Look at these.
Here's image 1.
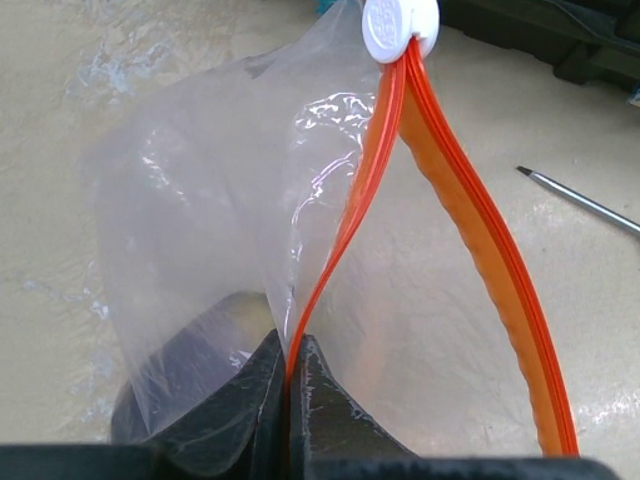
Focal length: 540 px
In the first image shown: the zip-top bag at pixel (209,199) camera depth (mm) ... 356
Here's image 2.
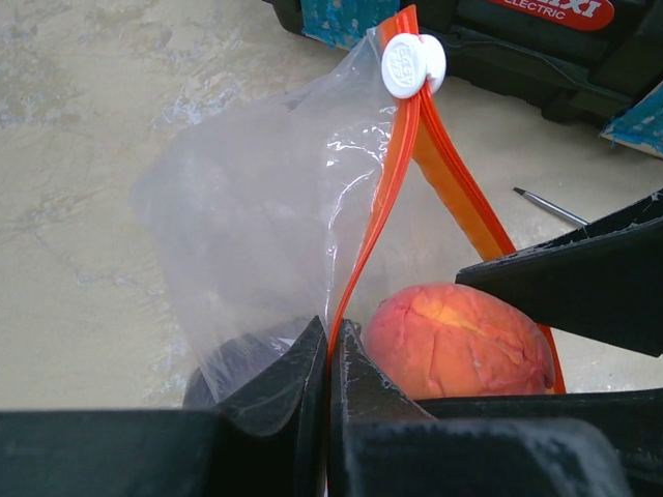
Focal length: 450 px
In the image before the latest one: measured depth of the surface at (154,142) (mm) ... 367
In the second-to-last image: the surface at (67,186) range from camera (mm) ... 369
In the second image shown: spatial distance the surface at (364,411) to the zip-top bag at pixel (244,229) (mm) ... 315
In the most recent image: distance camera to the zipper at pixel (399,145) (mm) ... 127
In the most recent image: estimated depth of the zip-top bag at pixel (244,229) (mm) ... 376
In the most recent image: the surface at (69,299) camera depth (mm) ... 384
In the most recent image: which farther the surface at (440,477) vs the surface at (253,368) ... surface at (253,368)
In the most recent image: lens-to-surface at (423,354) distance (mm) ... 143
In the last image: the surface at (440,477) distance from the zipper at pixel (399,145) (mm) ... 108
